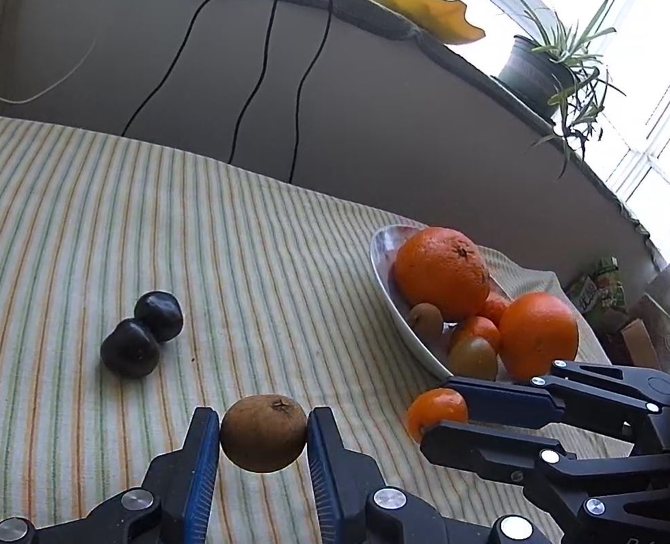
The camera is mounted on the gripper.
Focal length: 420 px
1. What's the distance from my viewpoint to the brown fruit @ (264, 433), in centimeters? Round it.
11 centimeters
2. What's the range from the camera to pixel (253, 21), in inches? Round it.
16 inches
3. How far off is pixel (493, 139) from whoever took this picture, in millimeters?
608 millimeters
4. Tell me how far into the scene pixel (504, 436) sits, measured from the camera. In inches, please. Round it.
5 inches
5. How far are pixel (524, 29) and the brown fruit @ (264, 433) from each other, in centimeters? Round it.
165 centimeters
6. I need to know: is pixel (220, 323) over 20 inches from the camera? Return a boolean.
False
